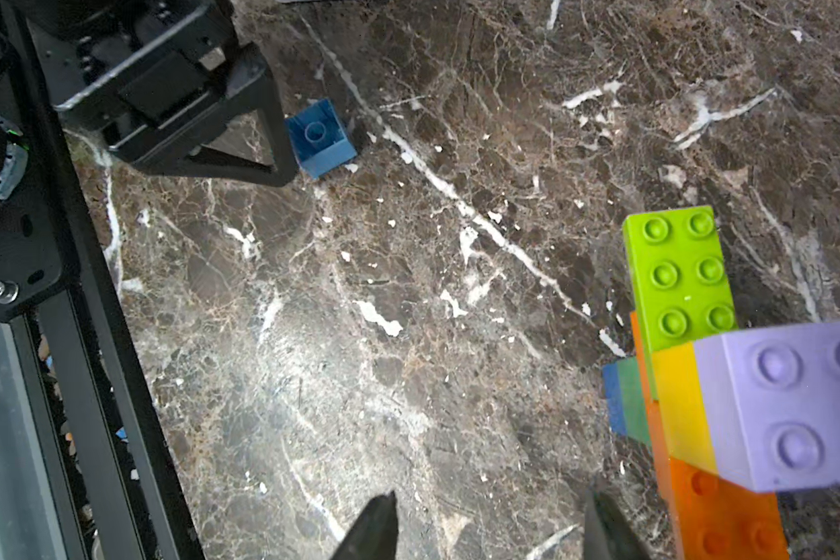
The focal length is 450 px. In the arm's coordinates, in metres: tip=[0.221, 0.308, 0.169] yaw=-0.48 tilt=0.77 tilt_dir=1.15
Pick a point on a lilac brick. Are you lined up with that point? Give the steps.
Lilac brick: pixel (794, 391)
Going straight down, the gripper lands at: (500, 452)
Error right in the image ≈ 0.067 m
Error up in the image ≈ 0.023 m
Image right, in the arm's axes = (cos(yaw), sin(yaw)) = (cos(-0.48), sin(-0.48)) = (0.887, -0.462)
Image up, in the arm's axes = (-sin(yaw), cos(yaw)) = (0.462, 0.887)
Move = error right × image right + error up × image up = 0.067 × (0.887, -0.462) + 0.023 × (0.462, 0.887) = (0.070, -0.011) m
Goal = tip + move = (0.221, 0.308) + (0.070, -0.011) = (0.291, 0.297) m
Distance to move = √(0.070² + (-0.011)²) = 0.071 m
Lined up (within 0.02 m)? 0.071 ≥ 0.02, so no
